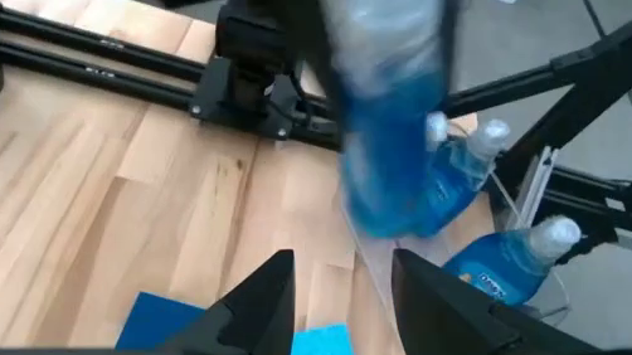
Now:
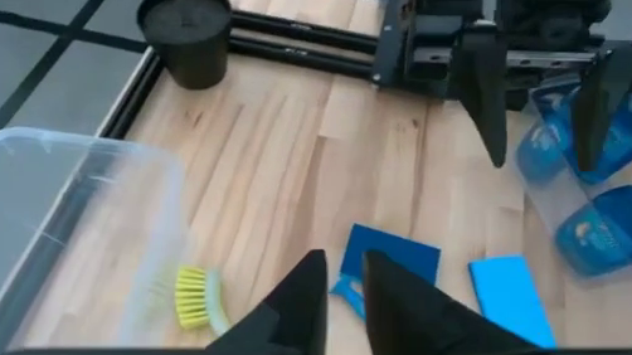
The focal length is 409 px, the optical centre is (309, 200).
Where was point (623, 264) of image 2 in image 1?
hidden
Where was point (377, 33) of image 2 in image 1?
[205, 60]
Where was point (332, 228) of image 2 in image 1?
[113, 298]
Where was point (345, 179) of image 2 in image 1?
[141, 232]
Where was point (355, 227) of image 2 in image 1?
[141, 297]
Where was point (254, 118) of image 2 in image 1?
[30, 151]
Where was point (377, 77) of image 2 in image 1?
[196, 110]
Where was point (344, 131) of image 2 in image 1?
[150, 172]
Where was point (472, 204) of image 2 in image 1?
[296, 262]
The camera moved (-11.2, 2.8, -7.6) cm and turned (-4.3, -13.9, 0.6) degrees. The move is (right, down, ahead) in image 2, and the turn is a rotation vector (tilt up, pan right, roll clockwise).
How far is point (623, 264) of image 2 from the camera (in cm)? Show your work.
In image 1: hidden, so can't triangulate
Estimated depth ≈ 41.6 cm
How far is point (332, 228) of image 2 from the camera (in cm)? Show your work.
In image 1: (113, 298)
Lens distortion: small
Without the rotation = (113, 298) rotated by (4.3, 13.9, -0.6) degrees = (227, 261)
Parallax in x = 227 - 332 = -105 px
Pixels from centre = 227 - 309 = -82 px
Depth = (focal length · move right - pixels from centre · move ahead) / parallax = (409 · (-11.2) - (-82) · (-7.6)) / (-105) = (-4580.8 - 623.2) / (-105) = -5204 / (-105) = 49.6 cm
